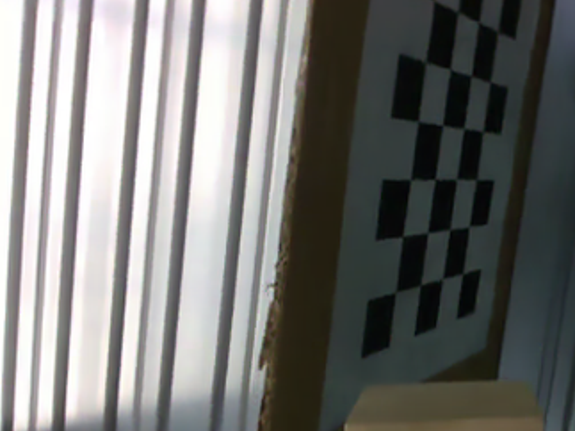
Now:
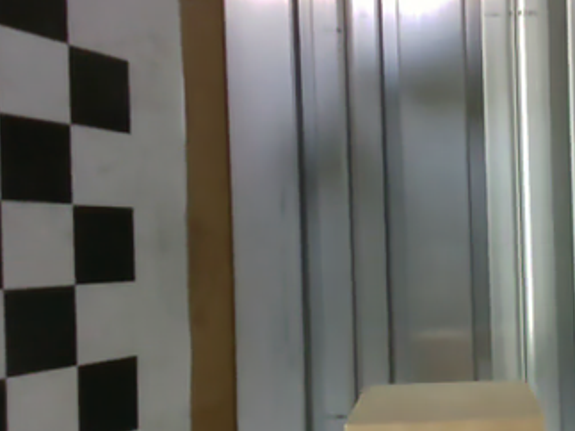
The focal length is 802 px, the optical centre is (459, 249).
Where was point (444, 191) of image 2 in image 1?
out of view
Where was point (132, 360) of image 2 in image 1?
[493, 182]
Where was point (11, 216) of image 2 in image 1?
[473, 86]
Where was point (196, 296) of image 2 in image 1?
[519, 148]
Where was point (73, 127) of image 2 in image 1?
[498, 33]
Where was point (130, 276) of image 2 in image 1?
[501, 130]
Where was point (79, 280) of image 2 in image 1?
[485, 128]
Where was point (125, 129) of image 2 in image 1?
[514, 35]
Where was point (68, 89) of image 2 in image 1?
[501, 9]
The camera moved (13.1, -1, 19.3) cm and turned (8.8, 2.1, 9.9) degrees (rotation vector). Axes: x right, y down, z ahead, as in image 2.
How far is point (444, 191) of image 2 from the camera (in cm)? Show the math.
Match in image 1: out of view, so can't triangulate
Depth ≈ 37.4 cm
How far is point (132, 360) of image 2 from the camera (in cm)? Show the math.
Match in image 1: (493, 182)
Lens distortion: small
With the camera's turn undone = (493, 182) rotated by (-8.8, -2.1, -9.9) degrees = (462, 303)
Disparity in x = 462 - 132 = 330 px
Pixels from centre = 462 - 459 = 3 px
Depth = (focal length · move right - pixels from centre · move ahead) / disparity = (802 · 13.1 - 3 · 19.3) / 330 = (10506.2 - 57.9) / 330 = 10448.3 / 330 = 31.7 cm
